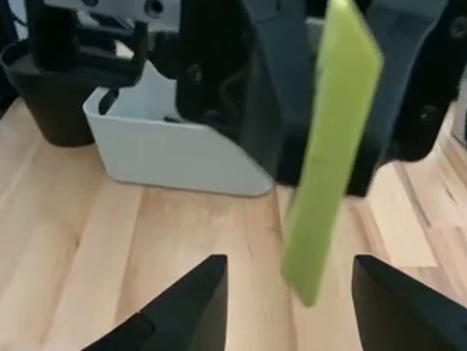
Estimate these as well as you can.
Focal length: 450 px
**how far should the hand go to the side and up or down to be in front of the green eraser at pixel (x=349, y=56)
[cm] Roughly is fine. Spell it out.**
zero centimetres to the right, five centimetres up

